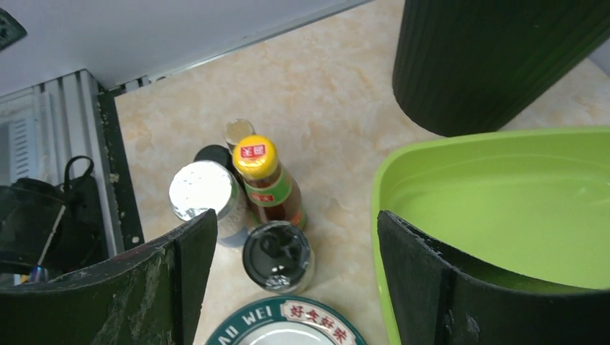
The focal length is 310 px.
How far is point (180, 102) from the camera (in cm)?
48.9
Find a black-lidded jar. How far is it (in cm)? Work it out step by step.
Position in the image: (278, 253)
Edges: (278, 221), (278, 293)
Apparent size = 293 − 221 = 72 px
Actual size ≈ 6.4 cm
Distance from the camera = focal length × actual size / apparent size = 310 × 6.4 / 72 = 27.6 cm
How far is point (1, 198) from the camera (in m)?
0.281
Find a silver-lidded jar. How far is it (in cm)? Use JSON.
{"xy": [204, 187], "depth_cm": 26.5}
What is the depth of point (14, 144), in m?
0.474
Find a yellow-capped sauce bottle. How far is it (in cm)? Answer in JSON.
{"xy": [270, 185], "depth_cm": 25.0}
